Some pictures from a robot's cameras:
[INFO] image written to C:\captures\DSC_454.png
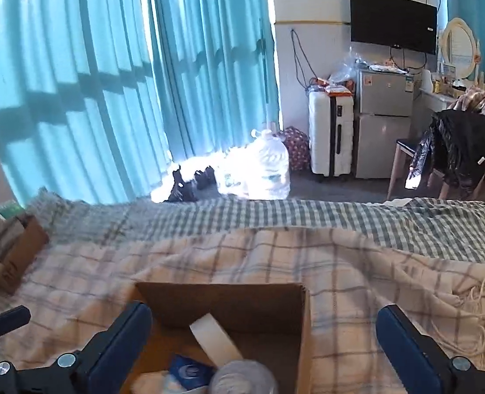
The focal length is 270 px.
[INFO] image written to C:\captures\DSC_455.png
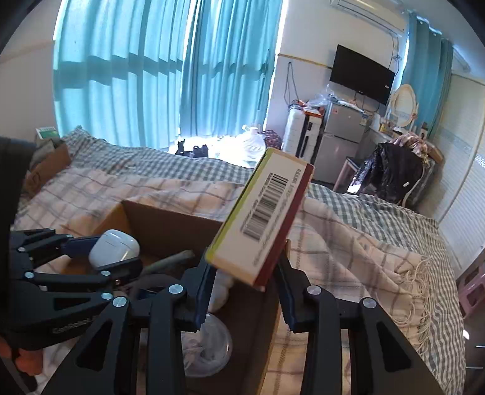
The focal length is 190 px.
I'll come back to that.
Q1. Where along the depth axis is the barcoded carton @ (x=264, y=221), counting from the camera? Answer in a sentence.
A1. The barcoded carton @ (x=264, y=221) is at a depth of 0.08 m.

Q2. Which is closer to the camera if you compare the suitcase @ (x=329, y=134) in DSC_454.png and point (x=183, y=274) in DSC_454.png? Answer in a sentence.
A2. Out of the suitcase @ (x=329, y=134) in DSC_454.png and point (x=183, y=274) in DSC_454.png, closest to the camera is point (x=183, y=274) in DSC_454.png.

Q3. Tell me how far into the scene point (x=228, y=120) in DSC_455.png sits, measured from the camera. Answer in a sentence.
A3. Judging by eye, point (x=228, y=120) in DSC_455.png is 2.09 m from the camera.

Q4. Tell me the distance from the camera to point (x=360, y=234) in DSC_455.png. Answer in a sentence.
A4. Looking through the camera, point (x=360, y=234) in DSC_455.png is about 0.29 m away.

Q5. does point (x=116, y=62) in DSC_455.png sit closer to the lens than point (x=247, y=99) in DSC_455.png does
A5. yes

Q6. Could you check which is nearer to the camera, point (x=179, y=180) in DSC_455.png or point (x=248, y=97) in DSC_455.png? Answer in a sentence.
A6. Of point (x=248, y=97) in DSC_455.png and point (x=179, y=180) in DSC_455.png, the one nearer the lens is point (x=179, y=180) in DSC_455.png.

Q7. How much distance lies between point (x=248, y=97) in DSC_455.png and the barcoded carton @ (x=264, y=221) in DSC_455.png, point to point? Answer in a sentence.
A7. Measured point to point, point (x=248, y=97) in DSC_455.png and the barcoded carton @ (x=264, y=221) in DSC_455.png are 2.14 m apart.

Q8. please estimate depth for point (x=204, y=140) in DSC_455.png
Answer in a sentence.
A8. In camera coordinates, point (x=204, y=140) in DSC_455.png has a depth of 2.14 m.

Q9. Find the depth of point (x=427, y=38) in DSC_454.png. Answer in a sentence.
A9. The z-distance from the camera to point (x=427, y=38) in DSC_454.png is 1.44 m.

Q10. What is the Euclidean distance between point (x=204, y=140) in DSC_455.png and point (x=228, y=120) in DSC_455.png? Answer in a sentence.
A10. The 3D distance between point (x=204, y=140) in DSC_455.png and point (x=228, y=120) in DSC_455.png comes to 0.37 m.

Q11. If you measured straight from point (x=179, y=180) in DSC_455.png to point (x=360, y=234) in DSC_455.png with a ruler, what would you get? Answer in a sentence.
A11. Measured in 3D, the distance from point (x=179, y=180) in DSC_455.png to point (x=360, y=234) in DSC_455.png is 0.38 m.

